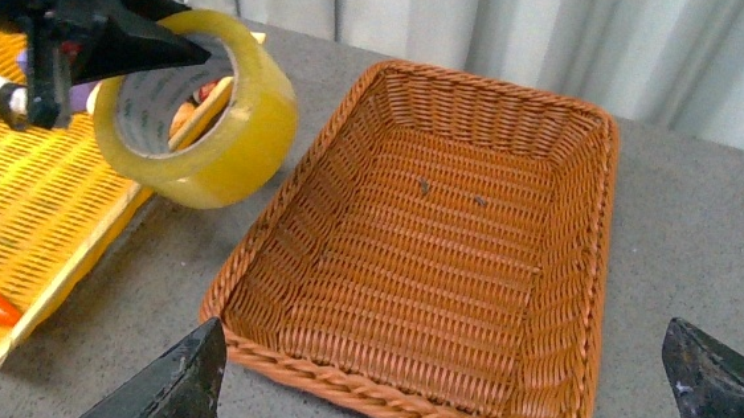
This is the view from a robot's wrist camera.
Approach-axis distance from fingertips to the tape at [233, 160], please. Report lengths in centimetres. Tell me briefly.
To be level with the tape at [233, 160], the gripper must still advance 19.0 cm.
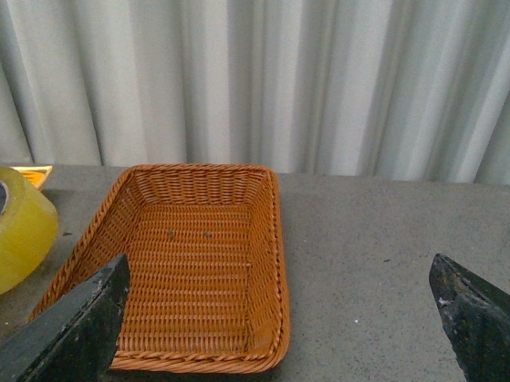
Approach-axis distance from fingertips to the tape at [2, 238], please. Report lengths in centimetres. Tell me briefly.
To be level with the tape at [2, 238], the gripper must still advance 15.1 cm.
